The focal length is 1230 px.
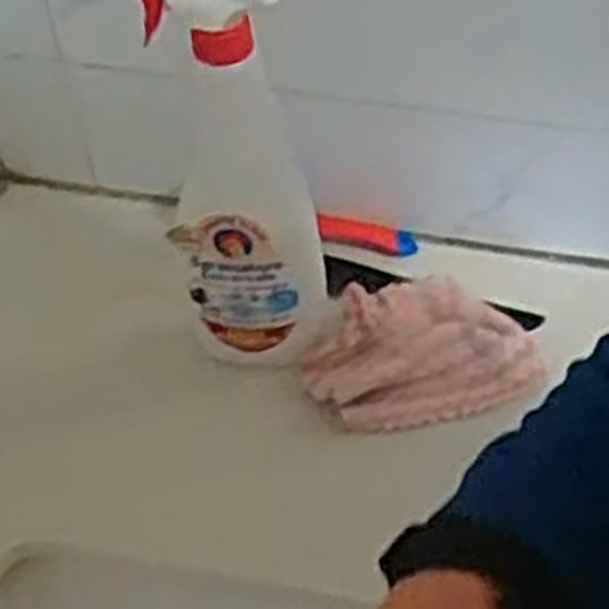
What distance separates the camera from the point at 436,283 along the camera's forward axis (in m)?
0.860

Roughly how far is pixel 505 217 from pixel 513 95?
4.35 inches

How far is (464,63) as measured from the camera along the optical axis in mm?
783

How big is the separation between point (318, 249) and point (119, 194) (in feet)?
0.570

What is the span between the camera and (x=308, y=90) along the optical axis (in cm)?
80.8

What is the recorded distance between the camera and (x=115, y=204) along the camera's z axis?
3.147 feet

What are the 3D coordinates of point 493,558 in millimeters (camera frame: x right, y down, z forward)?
(61, 82, 390)

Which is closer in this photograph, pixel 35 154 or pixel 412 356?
pixel 412 356

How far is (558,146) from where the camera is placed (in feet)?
2.660

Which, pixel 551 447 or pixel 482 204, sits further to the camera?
pixel 482 204

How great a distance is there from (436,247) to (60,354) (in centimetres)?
27.7

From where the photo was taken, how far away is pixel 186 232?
2.493ft

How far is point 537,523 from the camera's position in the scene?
39.4 cm

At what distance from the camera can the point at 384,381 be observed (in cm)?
80.1

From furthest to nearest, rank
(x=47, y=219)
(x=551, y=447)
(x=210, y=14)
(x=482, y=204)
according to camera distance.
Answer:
(x=47, y=219) > (x=482, y=204) > (x=210, y=14) > (x=551, y=447)

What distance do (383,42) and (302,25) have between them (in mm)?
52

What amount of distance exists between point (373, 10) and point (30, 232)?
331 mm

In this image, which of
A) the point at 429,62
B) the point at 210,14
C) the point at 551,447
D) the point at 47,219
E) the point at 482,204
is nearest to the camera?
the point at 551,447

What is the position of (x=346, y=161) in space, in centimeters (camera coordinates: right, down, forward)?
(2.9, -9.8, 84.7)

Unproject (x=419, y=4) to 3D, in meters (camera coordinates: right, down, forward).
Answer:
(0.071, -0.183, 0.756)

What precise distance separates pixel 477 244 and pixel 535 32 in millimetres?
186

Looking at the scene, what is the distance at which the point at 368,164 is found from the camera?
850mm

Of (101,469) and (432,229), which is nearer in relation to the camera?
(101,469)
